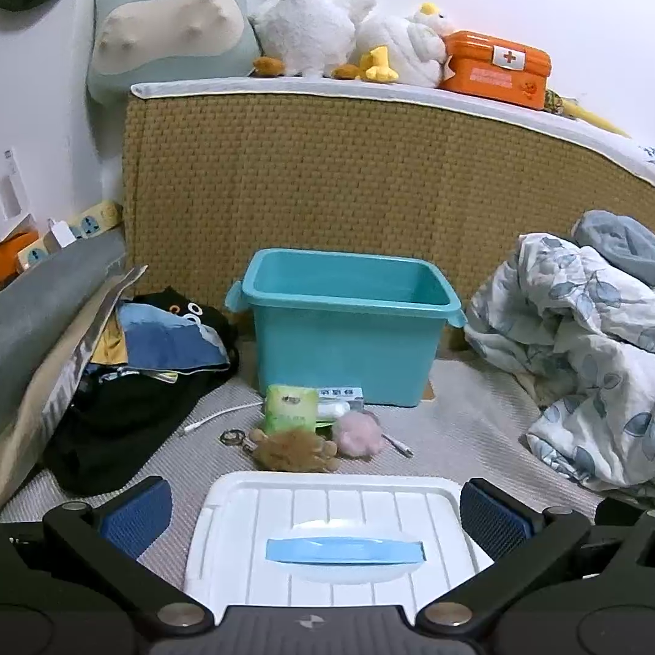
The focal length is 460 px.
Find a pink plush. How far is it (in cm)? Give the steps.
Location: (357, 434)
Edge pixels: (333, 434), (381, 434)
Size in the image = 381 - 333 = 48 px
True size ≈ 5.4 cm
Distance = focal length * true size / size in the image = 460 * 5.4 / 48 = 51.8 cm
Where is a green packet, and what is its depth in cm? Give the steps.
Location: (289, 406)
Edge pixels: (264, 409), (317, 412)
Size in the image = sqrt((317 - 264)^2 + (412 - 409)^2) = 53 px
True size ≈ 5.7 cm
Distance = focal length * true size / size in the image = 460 * 5.7 / 53 = 49.5 cm
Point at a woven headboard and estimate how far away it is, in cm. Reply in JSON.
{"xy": [237, 174], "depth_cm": 68.9}
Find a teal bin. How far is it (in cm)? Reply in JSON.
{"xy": [360, 321], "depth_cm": 53.0}
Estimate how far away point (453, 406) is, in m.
0.613
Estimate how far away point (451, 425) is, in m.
0.573
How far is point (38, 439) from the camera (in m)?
0.420
